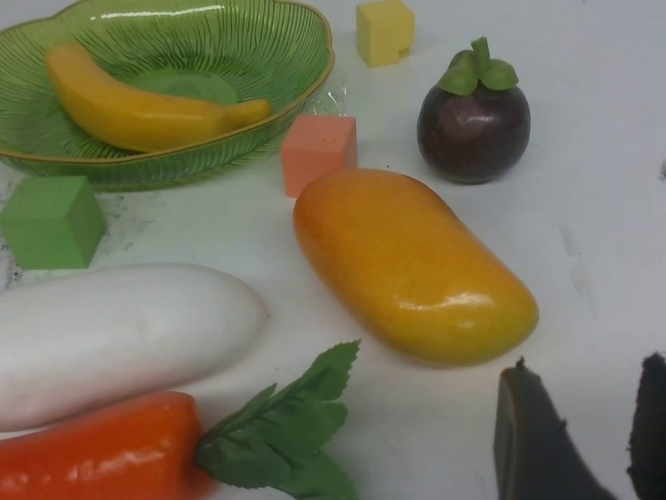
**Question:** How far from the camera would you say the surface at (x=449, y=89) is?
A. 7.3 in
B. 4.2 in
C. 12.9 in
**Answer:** C.

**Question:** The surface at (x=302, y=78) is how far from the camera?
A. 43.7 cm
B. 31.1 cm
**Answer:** A.

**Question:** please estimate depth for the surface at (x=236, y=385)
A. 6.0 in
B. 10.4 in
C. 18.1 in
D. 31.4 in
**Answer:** B.

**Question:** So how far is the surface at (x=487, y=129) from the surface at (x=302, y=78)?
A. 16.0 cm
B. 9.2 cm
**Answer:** A.

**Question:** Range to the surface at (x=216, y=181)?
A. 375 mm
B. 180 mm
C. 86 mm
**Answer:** A.

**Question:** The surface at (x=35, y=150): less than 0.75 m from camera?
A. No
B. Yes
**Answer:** B.

